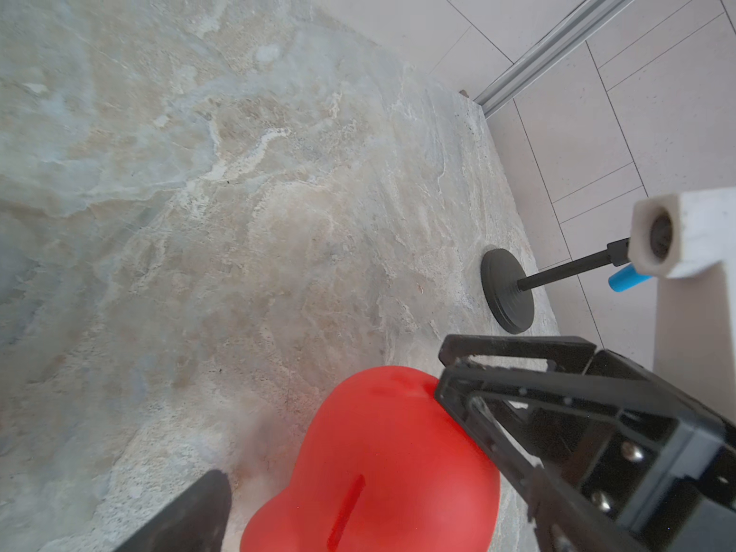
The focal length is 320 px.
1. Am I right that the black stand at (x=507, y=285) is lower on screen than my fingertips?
No.
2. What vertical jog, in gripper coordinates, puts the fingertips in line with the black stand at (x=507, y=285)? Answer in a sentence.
In the gripper's frame, the vertical correction needed to align with the black stand at (x=507, y=285) is 8.9 cm down.
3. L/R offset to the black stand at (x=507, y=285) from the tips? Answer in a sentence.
The sideways correction needed to align the end effector with the black stand at (x=507, y=285) is 16.3 cm right.
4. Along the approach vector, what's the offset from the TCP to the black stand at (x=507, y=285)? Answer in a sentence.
The fingertips would come level with the black stand at (x=507, y=285) after a forward move of 31.6 cm.
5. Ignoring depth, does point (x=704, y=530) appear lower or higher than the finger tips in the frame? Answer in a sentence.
Point (x=704, y=530) is lower in the frame.
